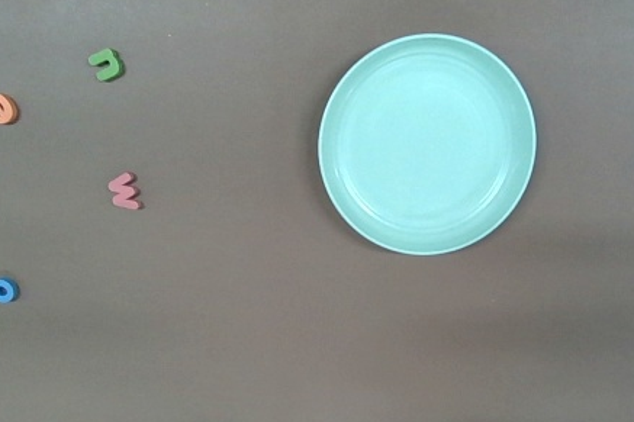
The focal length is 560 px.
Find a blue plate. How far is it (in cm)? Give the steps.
Position in the image: (427, 129)
Endpoints: (427, 35), (427, 254)
Size in pixels = 254 − 35 = 219 px
True size ≈ 19.8 cm
Depth = focal length × true size / size in pixels = 560 × 19.8 / 219 = 50.6 cm
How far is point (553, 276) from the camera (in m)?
0.575
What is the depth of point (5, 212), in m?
0.554
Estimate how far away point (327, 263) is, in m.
0.571
